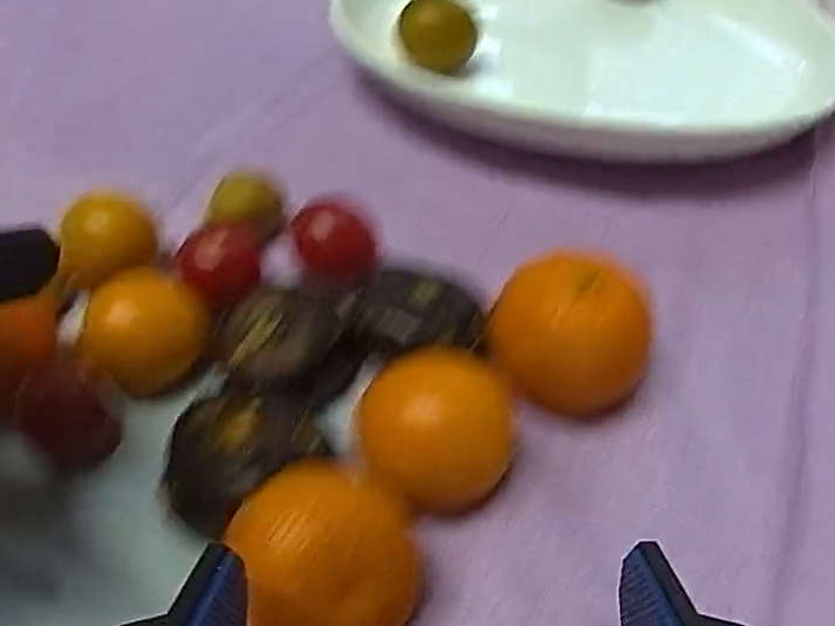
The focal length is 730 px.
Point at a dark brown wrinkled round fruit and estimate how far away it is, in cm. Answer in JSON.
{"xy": [231, 442], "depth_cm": 17.3}
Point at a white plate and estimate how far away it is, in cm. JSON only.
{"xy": [723, 65], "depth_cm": 32.5}
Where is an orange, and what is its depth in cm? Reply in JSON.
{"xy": [323, 544], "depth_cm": 14.1}
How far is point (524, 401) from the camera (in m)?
0.206
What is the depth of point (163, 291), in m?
0.204
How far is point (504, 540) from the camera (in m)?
0.179
